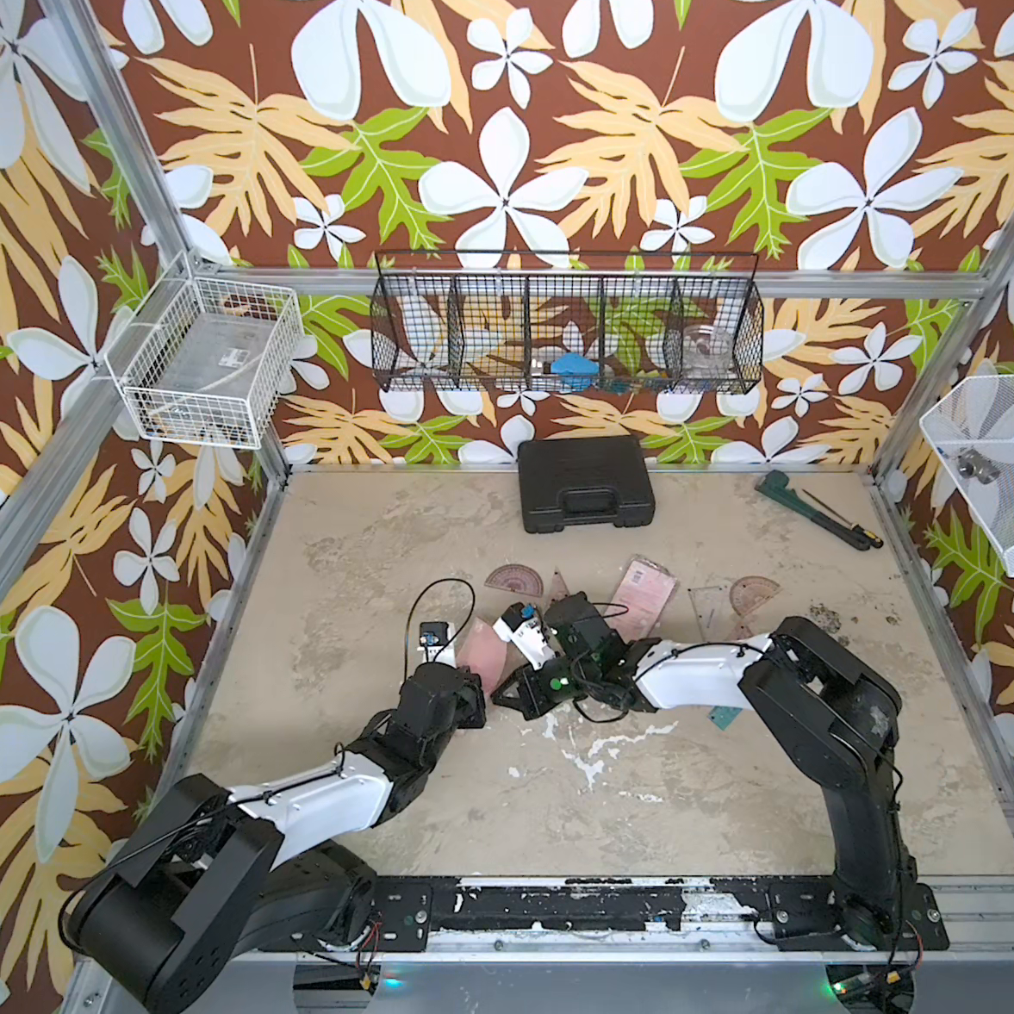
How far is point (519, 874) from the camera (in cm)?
79.3
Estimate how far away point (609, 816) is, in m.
0.834
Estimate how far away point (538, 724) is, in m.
0.913
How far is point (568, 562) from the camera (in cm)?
109.1
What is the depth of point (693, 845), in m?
0.813
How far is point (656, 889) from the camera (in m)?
0.792
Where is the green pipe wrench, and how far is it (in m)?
(774, 483), 1.195 m
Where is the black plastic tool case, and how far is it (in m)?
(562, 480), 1.171 m
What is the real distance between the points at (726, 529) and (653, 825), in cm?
53.2
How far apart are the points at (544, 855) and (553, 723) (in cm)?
17.4
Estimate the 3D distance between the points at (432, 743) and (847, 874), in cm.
45.1
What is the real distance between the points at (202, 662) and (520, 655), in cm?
55.5
